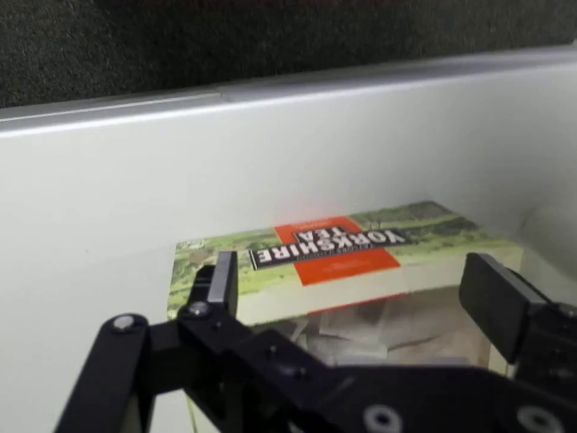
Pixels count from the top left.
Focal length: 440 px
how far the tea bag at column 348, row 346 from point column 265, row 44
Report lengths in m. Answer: 1.154 m
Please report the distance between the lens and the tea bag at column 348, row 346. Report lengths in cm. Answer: 36.2 cm
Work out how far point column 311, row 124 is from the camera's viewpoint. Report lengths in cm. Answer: 37.5 cm
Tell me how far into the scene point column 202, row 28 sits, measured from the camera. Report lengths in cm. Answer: 127.2 cm
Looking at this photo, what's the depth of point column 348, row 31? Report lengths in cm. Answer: 137.4 cm
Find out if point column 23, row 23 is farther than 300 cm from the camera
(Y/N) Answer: N
